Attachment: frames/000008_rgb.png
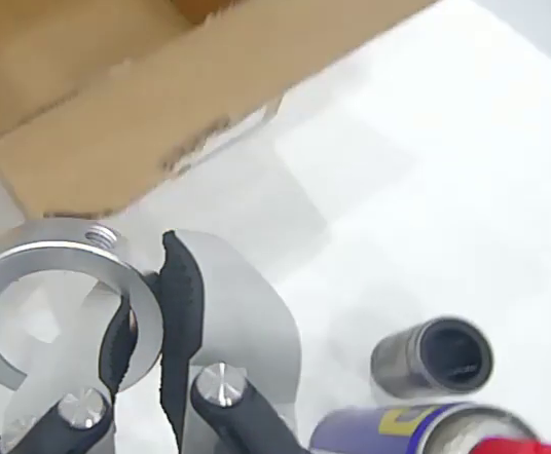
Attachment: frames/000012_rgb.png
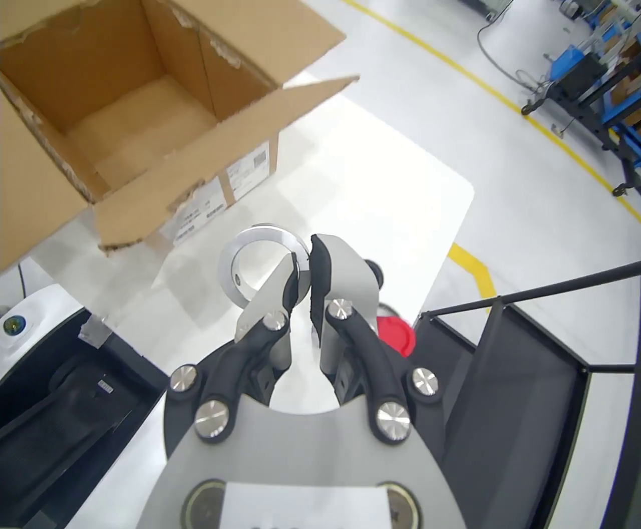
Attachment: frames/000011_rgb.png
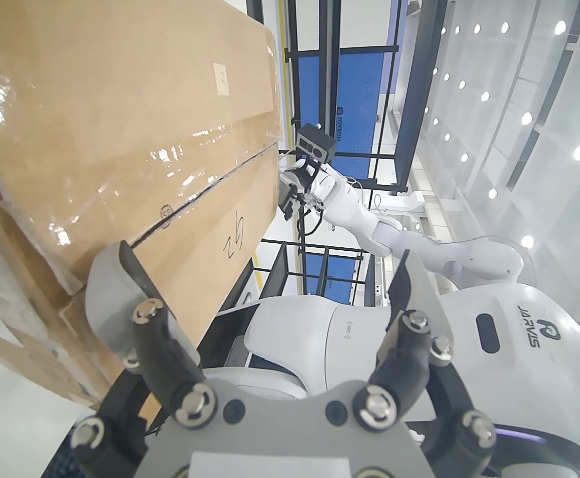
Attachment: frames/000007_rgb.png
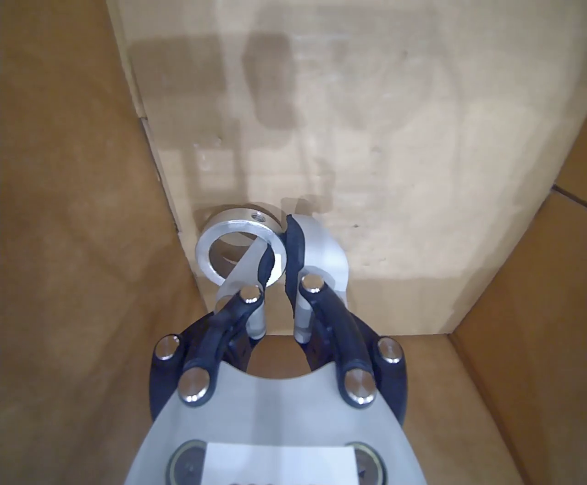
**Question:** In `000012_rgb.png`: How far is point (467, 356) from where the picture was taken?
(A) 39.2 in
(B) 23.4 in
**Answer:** (A)

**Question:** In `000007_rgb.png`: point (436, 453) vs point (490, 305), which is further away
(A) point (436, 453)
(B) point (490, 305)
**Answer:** (B)

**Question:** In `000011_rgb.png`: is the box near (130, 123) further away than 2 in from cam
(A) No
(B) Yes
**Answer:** (B)

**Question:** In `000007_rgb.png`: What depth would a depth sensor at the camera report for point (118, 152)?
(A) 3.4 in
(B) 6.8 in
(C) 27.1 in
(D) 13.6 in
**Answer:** (A)

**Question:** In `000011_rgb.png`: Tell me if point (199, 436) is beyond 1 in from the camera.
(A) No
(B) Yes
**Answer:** (B)

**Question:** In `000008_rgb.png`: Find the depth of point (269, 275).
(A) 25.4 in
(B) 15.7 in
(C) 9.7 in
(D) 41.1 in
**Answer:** (B)

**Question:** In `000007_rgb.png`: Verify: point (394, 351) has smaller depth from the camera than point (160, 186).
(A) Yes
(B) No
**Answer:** (A)

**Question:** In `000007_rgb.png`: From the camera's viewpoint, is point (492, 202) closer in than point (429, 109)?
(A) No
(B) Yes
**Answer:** (A)

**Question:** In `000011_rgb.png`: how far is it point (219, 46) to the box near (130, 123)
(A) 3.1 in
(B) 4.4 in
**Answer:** (B)

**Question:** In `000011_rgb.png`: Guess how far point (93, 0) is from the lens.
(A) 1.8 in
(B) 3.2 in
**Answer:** (B)

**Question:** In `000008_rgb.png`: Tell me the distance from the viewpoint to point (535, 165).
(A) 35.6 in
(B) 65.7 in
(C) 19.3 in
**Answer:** (C)

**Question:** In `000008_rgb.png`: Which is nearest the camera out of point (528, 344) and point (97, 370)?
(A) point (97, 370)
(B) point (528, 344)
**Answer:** (A)

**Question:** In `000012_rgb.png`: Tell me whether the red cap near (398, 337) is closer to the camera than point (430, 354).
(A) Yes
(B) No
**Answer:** (A)

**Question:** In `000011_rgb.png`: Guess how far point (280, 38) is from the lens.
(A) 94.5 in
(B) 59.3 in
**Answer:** (A)

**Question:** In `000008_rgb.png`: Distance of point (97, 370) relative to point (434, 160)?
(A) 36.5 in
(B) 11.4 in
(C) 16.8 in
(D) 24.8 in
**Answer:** (C)

